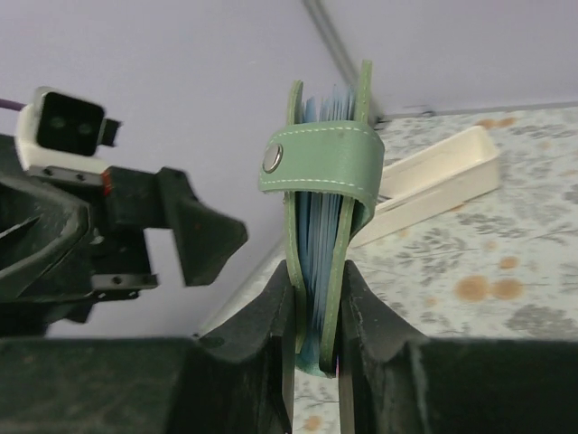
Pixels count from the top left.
I'm checking: the point at <200, 389> further than 2cm from the camera?

Yes.

whats closer to the camera the point at <414, 241> or the point at <400, 59>

The point at <414, 241>.

Compute the depth of the point at <503, 118> in camera coordinates.

65.6cm.

What distance separates the point at <399, 286> from the camera?

52.5cm.

